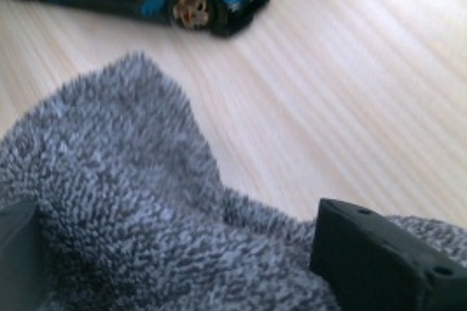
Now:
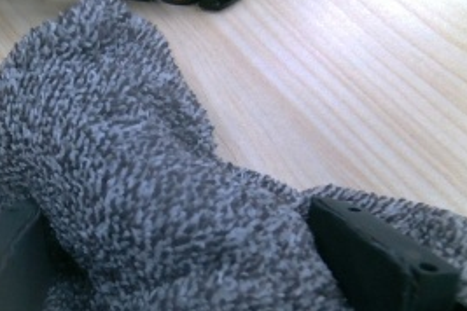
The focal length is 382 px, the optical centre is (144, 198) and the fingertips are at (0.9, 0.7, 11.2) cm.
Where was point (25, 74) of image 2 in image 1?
[70, 108]
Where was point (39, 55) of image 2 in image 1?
[84, 95]
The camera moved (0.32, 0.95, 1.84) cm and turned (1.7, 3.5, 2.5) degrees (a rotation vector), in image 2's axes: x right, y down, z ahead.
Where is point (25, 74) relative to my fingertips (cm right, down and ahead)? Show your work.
Match in image 1: (70, 108)
Lens distortion: small
Without the rotation = (70, 108) rotated by (-1.7, -3.5, -2.5) degrees = (42, 123)
Disparity in y = 123 - 74 = 49 px
Pixels from centre = 123 - 198 = -75 px
Depth = (focal length * move down - pixels from centre * move ahead) / disparity = (382 * 0.95 - (-75) * 1.84) / 49 = (362.9 - (-138)) / 49 = 500.9 / 49 = 10.2 cm
Right of the camera = (x - centre x) * depth / focal length = (25 - 144) * 10.2 / 382 = -3.2 cm
Down from the camera = (y - centre y) * depth / focal length = (74 - 198) * 10.2 / 382 = -3.3 cm
Offset = (right, down, depth) - fingertips = (-3.2, -3.3, 10.2) - (0.9, 0.7, 11.2) = (-4.1, -4.0, -1.0) cm
If I closed now, would that point be between the fingertips? no
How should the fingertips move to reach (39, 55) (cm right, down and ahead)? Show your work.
Match in image 1: (84, 95)
Lens distortion: small
Without the rotation = (84, 95) rotated by (-1.7, -3.5, -2.5) degrees = (56, 109)
Disparity in y = 109 - 55 = 54 px
Pixels from centre = 109 - 198 = -89 px
Depth = (focal length * move down - pixels from centre * move ahead) / disparity = (382 * 0.95 - (-89) * 1.84) / 54 = (362.9 - (-163.76)) / 54 = 526.66 / 54 = 9.8 cm
Right of the camera = (x - centre x) * depth / focal length = (39 - 144) * 9.8 / 382 = -2.7 cm
Down from the camera = (y - centre y) * depth / focal length = (55 - 198) * 9.8 / 382 = -3.7 cm
Offset = (right, down, depth) - fingertips = (-2.7, -3.7, 9.8) - (0.9, 0.7, 11.2) = (-3.6, -4.4, -1.4) cm
If I closed now, would that point be between the fingertips? no
